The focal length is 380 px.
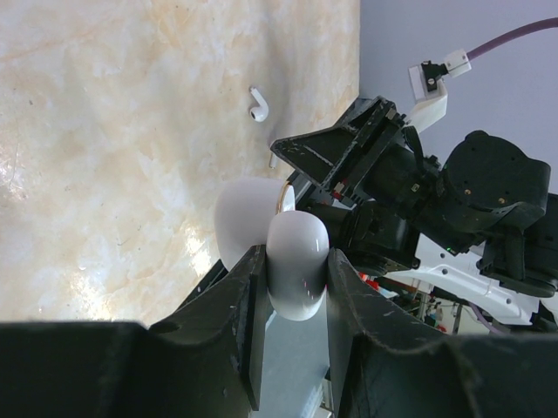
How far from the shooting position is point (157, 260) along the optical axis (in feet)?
0.959

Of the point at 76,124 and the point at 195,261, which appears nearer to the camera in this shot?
the point at 76,124

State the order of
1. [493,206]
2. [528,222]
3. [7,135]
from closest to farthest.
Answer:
[7,135]
[493,206]
[528,222]

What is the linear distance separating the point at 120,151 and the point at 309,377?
0.627 meters

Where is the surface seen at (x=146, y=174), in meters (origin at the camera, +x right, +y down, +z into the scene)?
(-0.091, -0.024, 0.263)

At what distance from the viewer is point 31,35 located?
18.1cm

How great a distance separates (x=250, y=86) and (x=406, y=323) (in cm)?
31.1

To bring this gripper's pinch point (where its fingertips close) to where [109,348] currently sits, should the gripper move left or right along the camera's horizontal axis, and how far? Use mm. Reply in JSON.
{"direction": "left", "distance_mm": 22}

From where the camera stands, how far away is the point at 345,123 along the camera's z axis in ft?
1.151

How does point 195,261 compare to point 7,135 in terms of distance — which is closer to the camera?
point 7,135

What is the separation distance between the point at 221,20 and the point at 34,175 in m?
0.181

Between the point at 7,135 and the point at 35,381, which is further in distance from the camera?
the point at 7,135

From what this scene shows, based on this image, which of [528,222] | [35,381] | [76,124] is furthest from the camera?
[528,222]

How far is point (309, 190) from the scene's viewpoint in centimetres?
51.6

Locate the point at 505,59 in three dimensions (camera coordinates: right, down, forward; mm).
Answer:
(339, -224, 546)

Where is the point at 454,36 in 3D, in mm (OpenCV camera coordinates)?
(269, -264, 560)

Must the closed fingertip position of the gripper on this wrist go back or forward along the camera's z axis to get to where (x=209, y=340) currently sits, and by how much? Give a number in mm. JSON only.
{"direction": "back", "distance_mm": 90}

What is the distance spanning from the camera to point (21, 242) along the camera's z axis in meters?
0.199

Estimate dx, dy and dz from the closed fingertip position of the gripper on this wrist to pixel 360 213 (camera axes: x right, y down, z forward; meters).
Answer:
(0.092, -0.014, 0.303)

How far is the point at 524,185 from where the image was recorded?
9.72 inches

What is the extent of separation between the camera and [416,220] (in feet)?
1.099

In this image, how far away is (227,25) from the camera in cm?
30.3

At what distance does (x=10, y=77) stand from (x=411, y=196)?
0.939 ft

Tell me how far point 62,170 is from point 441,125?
2.010 feet

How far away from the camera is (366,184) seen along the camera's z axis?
13.56 inches

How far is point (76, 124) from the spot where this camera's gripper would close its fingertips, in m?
0.148

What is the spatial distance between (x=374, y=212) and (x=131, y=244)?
0.904 feet
